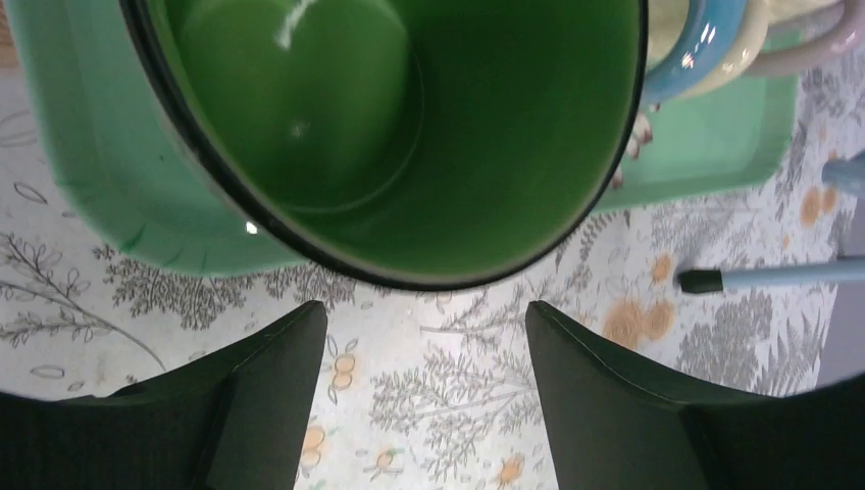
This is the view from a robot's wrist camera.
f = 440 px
**In the left-right direction, how far is the green tray at pixel x=716, y=150 from the fingers (centimetres)? Answer in JSON. Use signs: + is right.**
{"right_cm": 20.7}

**How far ahead of the fingertips is the handle at pixel x=713, y=22, measured along the gripper's pointing direction (centimetres)? Answer in JSON.**
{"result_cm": 5.0}

**In the left-right direction, how far is the handle at pixel x=713, y=22 from the fingers (centimetres)? Answer in JSON. Positive means right.**
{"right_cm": 8.3}

**Please report the distance between the lens and the green tray at pixel x=716, y=150. (in centimetres) Answer in JSON.**
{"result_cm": 31.6}

